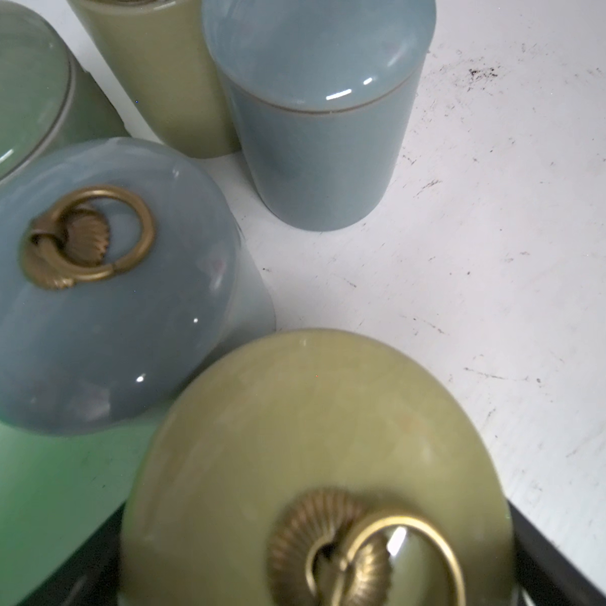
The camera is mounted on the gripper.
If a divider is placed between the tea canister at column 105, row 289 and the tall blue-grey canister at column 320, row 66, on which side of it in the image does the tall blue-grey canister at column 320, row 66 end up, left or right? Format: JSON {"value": "right"}
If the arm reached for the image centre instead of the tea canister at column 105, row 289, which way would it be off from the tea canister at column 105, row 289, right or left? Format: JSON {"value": "right"}
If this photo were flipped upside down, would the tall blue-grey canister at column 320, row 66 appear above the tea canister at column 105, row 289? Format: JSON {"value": "no"}
